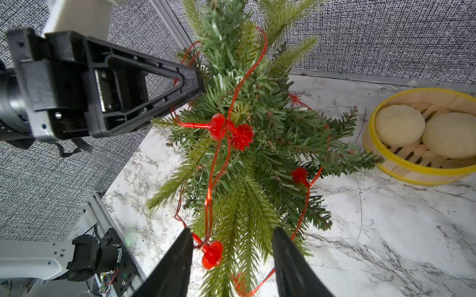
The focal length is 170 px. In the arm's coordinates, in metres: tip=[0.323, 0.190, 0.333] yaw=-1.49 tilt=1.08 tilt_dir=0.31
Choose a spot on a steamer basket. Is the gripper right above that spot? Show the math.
Steamer basket: pixel (417, 174)
Going straight down, the gripper lands at: (291, 253)
Offset right in the image ≈ 0.231 m
Offset up in the image ≈ 0.107 m
Image right, in the arm's axes = (cos(yaw), sin(yaw)) = (cos(-1.49), sin(-1.49)) = (0.081, -0.997)
Image up, in the arm's axes = (-sin(yaw), cos(yaw)) = (0.997, 0.081)
Move = offset right × image right + offset up × image up = 0.231 × (0.081, -0.997) + 0.107 × (0.997, 0.081) = (0.125, -0.222) m
Goal = tip + move = (0.323, 0.190) + (0.125, -0.222) = (0.448, -0.032) m
Distance to move = √(0.125² + (-0.222)²) = 0.255 m
Lined up (within 0.02 m)? 0.255 ≥ 0.02, so no
